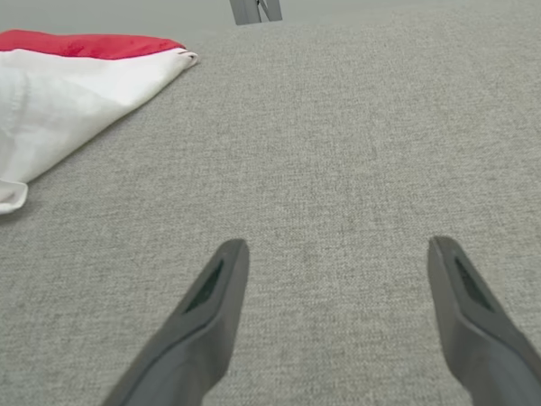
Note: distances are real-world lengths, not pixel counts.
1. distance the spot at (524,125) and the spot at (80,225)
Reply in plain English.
As the crow flies, the spot at (524,125) to the spot at (80,225) is 7.6 inches.
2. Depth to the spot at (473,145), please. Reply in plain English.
Along the camera's viewing axis, the spot at (473,145) is 7.1 inches out.
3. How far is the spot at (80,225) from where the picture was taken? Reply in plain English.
The spot at (80,225) lies at roughly 7.4 inches from the camera.
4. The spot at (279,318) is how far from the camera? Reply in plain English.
The spot at (279,318) has a depth from the camera of 5.6 inches.
